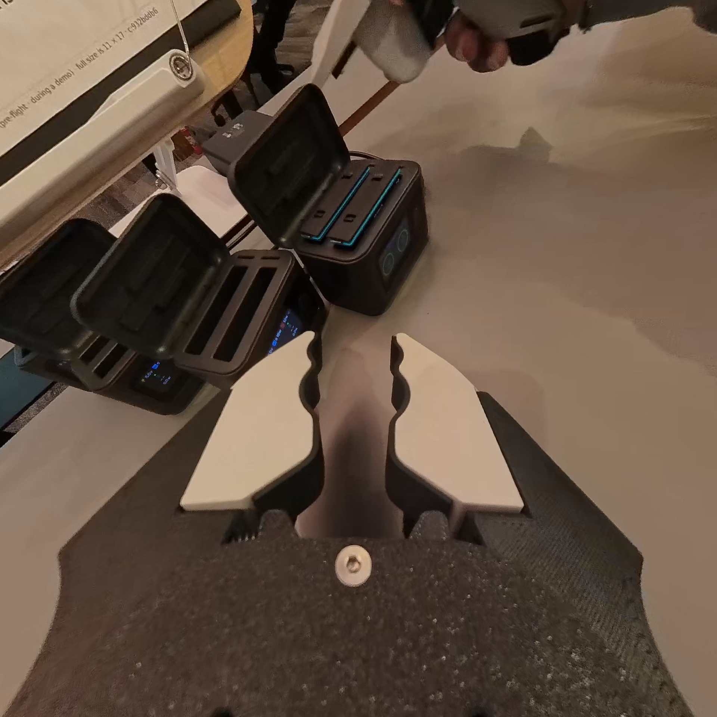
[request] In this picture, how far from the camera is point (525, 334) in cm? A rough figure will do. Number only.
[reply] 15
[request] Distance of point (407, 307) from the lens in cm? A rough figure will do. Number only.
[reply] 18
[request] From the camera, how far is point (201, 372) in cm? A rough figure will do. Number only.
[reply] 14
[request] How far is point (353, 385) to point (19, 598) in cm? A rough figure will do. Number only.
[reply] 22
